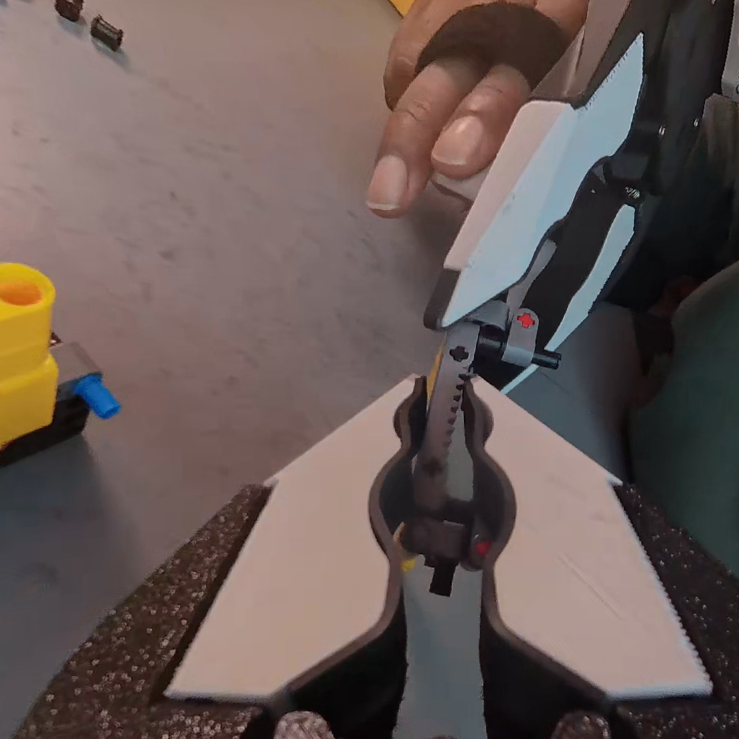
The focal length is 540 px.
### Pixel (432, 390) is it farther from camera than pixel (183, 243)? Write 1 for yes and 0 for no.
0

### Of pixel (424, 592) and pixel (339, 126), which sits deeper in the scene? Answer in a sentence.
Looking at pixel (424, 592) and pixel (339, 126), the one further back is pixel (339, 126).

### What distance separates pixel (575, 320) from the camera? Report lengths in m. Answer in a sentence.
From the lens, pixel (575, 320) is about 0.184 meters away.

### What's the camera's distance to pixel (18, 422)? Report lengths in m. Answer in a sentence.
The depth of pixel (18, 422) is 0.101 meters.

